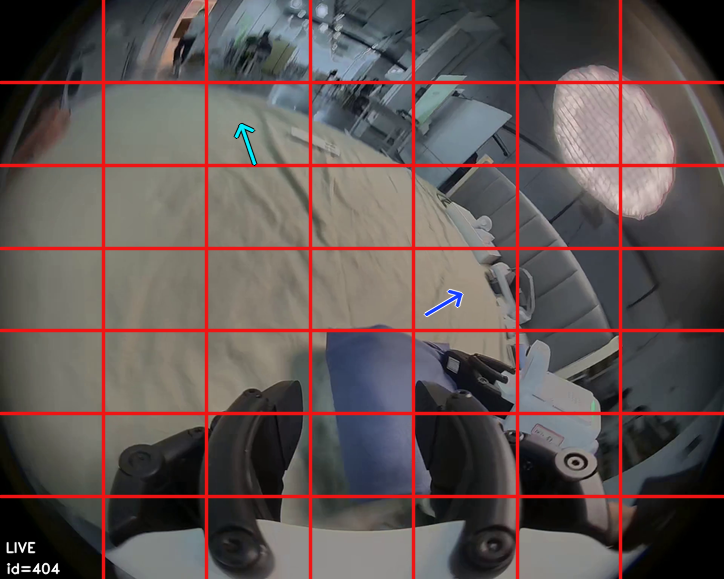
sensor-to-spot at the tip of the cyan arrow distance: 0.349 metres
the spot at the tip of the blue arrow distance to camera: 0.475 metres
